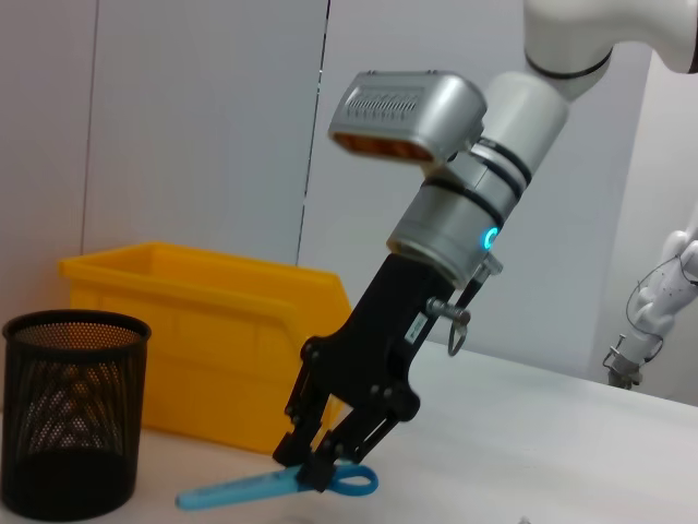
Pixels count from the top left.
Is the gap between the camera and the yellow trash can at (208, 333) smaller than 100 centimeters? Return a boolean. true
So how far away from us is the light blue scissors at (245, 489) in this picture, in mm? 363 millimeters
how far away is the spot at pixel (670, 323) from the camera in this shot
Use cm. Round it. 185 centimeters
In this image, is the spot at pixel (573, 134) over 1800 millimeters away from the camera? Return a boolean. false
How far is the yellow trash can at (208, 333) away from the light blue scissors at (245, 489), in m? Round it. 0.15 meters
